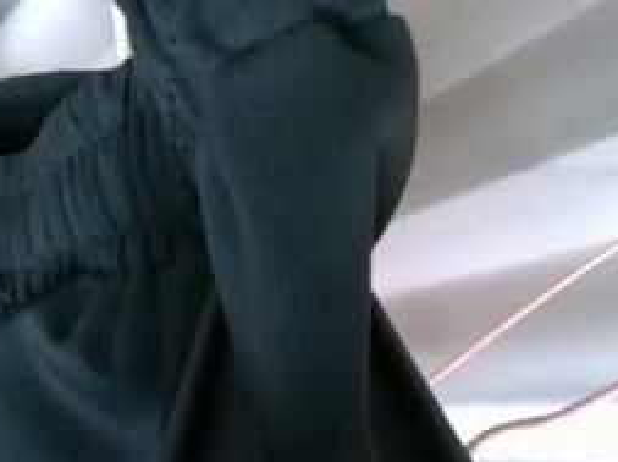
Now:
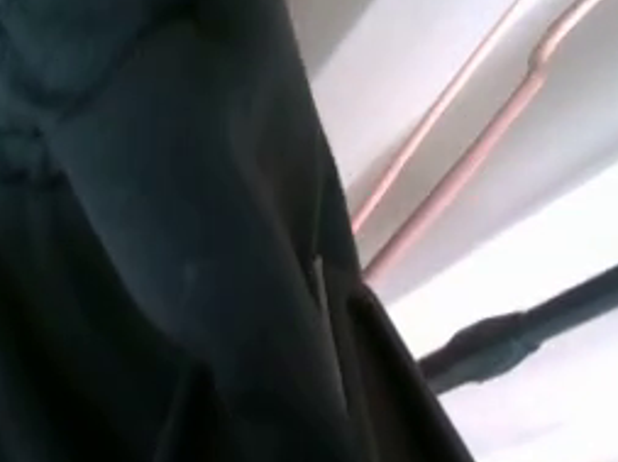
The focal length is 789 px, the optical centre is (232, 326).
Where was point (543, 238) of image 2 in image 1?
[504, 426]
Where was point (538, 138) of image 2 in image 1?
[531, 353]
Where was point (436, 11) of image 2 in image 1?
[495, 224]
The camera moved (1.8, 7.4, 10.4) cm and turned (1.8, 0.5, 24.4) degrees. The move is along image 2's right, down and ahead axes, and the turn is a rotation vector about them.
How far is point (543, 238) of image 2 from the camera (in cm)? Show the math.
Match in image 1: (504, 426)
Lens distortion: small
With the camera's turn undone = (504, 426) rotated by (-1.8, -0.5, -24.4) degrees = (519, 330)
Disparity in y = 330 - 238 = 92 px
Pixels from centre = 330 - 326 = 4 px
Depth = (focal length * move down - pixels from centre * move ahead) / disparity = (789 * 7.4 - 4 * 10.4) / 92 = (5838.6 - 41.6) / 92 = 5797 / 92 = 63.0 cm
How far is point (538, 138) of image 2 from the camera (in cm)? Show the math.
Match in image 1: (531, 353)
Lens distortion: small
With the camera's turn undone = (531, 353) rotated by (-1.8, -0.5, -24.4) degrees = (513, 253)
Disparity in y = 253 - 138 = 115 px
Pixels from centre = 253 - 326 = -73 px
Depth = (focal length * move down - pixels from centre * move ahead) / disparity = (789 * 7.4 - (-73) * 10.4) / 115 = (5838.6 - (-759.2)) / 115 = 6597.8 / 115 = 57.4 cm
